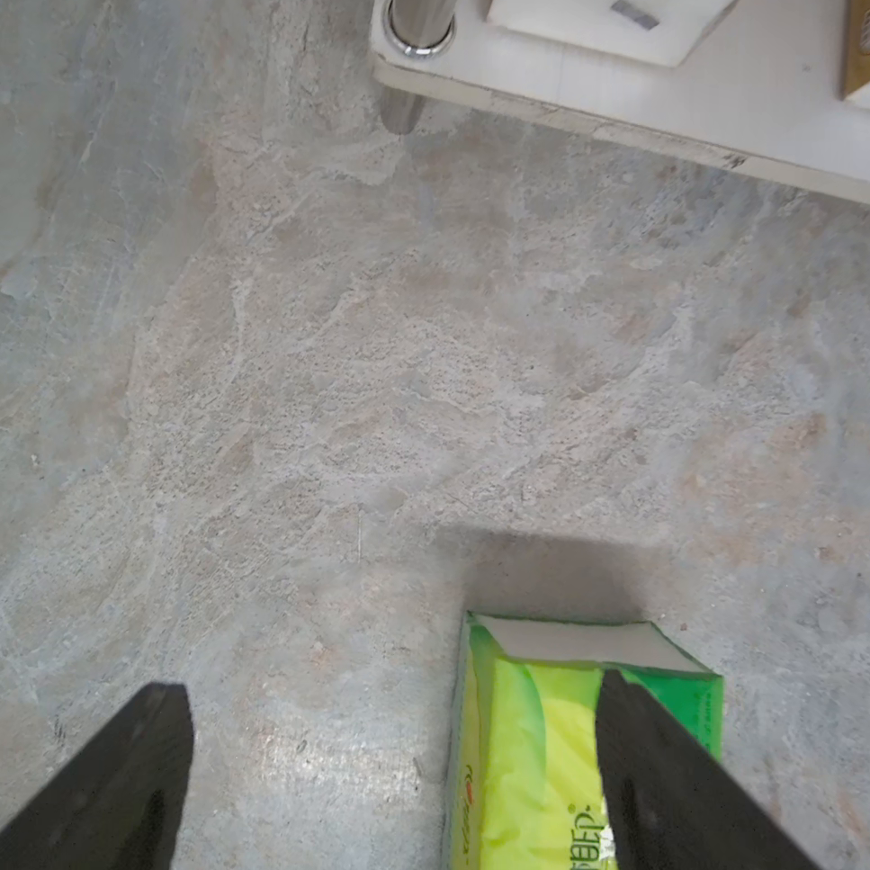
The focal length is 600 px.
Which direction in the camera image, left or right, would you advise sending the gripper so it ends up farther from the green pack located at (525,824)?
Left.
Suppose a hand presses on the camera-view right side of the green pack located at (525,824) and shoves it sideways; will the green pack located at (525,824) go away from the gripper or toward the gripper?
Toward the gripper.
